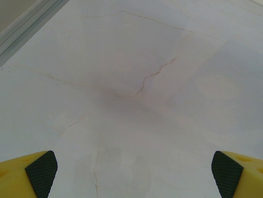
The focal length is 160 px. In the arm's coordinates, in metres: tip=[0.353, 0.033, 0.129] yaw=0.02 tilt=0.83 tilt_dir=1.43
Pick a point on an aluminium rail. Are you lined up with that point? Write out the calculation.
Aluminium rail: pixel (24, 27)
Where the gripper would land if lowered vertically: (119, 160)
Gap right in the image ≈ -0.154 m
Gap up in the image ≈ 0.201 m
Image right, in the arm's axes = (cos(yaw), sin(yaw)) = (cos(0.02), sin(0.02)) = (1.000, 0.020)
Image up, in the arm's axes = (-sin(yaw), cos(yaw)) = (-0.020, 1.000)
Move = gap right · image right + gap up · image up = -0.154 · (1.000, 0.020) + 0.201 · (-0.020, 1.000) = (-0.158, 0.198) m
New position = tip + move = (0.353, 0.033) + (-0.158, 0.198) = (0.195, 0.231) m
Length of the move = √((-0.158)² + 0.198²) = 0.253 m
Lined up (within 0.02 m)? 0.253 ≥ 0.02, so no
